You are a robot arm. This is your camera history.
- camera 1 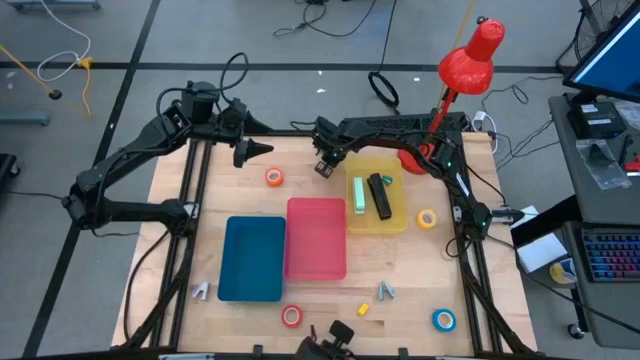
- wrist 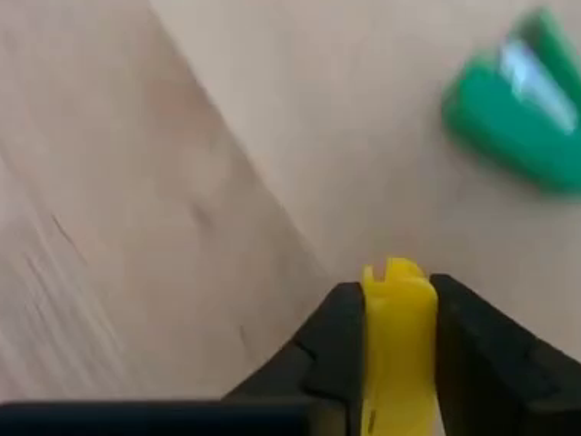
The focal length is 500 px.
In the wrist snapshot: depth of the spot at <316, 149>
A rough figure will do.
112 millimetres

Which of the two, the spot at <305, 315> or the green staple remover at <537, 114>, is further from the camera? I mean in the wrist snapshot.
the spot at <305, 315>

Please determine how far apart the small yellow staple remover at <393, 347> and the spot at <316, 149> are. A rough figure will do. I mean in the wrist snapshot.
46 millimetres

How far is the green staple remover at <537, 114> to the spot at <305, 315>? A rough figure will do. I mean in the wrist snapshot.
65 millimetres

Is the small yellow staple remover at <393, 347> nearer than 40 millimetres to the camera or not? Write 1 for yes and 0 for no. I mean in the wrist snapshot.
0

